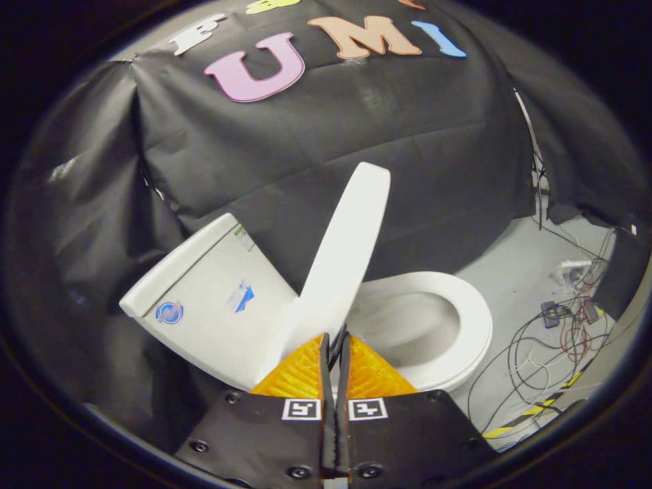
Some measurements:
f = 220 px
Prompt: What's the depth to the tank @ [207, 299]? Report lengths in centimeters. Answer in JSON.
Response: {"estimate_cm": 34}

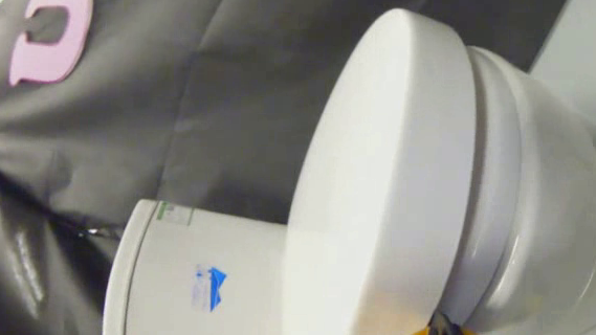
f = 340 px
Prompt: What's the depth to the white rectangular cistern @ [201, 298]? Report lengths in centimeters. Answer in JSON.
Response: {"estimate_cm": 43}

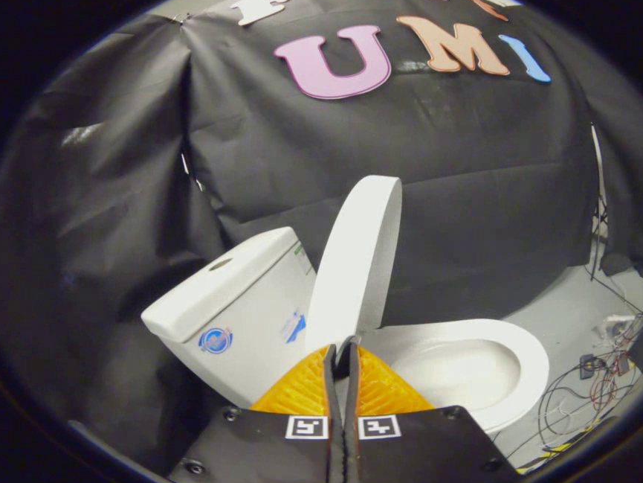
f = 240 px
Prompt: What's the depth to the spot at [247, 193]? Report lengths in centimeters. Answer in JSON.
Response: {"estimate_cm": 63}

